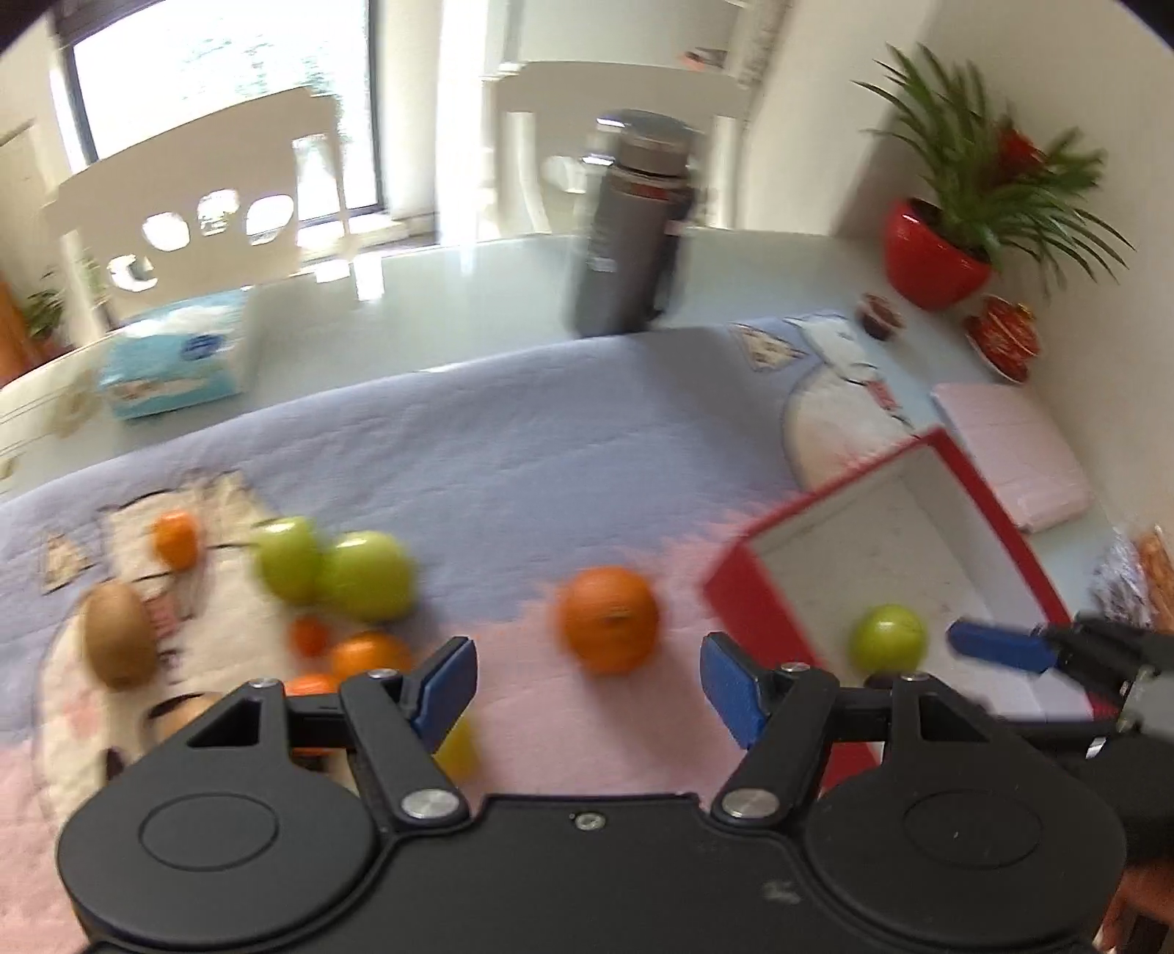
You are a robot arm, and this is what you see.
Operator: the blurred orange how wide
I need it in inches. Leave out the unit.
Robot: 2.1
Operator: Quick one: depth of the blurred orange (inches)? Leave out the unit.
Robot: 10.3
